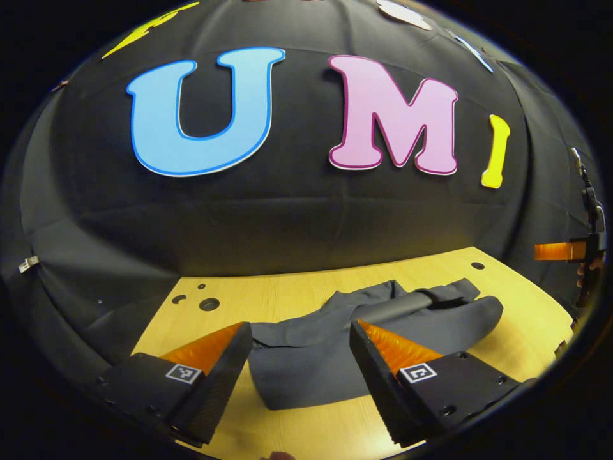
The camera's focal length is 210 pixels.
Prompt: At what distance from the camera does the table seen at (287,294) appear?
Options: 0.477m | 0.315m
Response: 0.477m

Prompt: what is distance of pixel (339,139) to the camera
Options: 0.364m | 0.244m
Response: 0.364m

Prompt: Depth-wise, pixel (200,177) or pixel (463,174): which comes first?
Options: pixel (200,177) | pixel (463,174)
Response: pixel (200,177)

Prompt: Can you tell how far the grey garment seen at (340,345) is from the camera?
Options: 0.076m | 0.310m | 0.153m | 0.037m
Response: 0.310m

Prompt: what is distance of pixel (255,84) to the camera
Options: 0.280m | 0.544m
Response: 0.280m

